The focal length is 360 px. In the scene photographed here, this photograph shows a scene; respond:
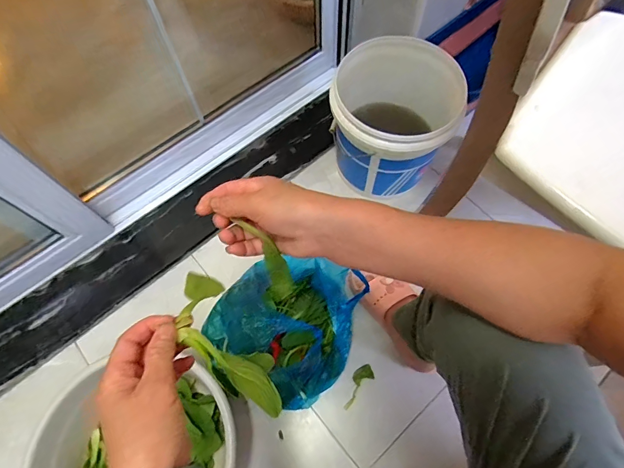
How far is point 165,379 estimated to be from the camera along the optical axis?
0.871 ft

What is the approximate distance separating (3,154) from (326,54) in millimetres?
713

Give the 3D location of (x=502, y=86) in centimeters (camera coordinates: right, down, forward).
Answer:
(20.5, -15.9, 39.3)

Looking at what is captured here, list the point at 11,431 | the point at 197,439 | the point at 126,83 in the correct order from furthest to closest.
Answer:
1. the point at 126,83
2. the point at 11,431
3. the point at 197,439

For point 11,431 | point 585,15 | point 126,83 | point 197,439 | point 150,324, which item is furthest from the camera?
point 126,83

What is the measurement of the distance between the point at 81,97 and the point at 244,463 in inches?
39.47

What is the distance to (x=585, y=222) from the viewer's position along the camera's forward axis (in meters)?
0.42

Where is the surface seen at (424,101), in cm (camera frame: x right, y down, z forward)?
(25.6, -30.2, 82.9)

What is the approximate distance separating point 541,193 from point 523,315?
0.22 m

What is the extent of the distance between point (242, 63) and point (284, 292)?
2.724ft

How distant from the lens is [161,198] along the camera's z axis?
2.846 feet

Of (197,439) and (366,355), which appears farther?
(366,355)

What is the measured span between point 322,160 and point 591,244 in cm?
67.6

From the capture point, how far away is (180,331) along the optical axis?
1.000 ft

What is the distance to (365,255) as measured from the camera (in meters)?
0.30

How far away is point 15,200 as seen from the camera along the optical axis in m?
0.62

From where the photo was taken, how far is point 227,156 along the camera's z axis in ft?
2.96

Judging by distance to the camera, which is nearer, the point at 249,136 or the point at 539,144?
the point at 249,136

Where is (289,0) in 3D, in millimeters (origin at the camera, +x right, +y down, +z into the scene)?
(-62, -645, 1007)

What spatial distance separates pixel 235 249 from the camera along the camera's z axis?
13.52 inches

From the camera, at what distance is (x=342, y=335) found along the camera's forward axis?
2.201 ft

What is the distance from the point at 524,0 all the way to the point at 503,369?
0.32 m

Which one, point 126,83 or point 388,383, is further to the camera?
point 126,83
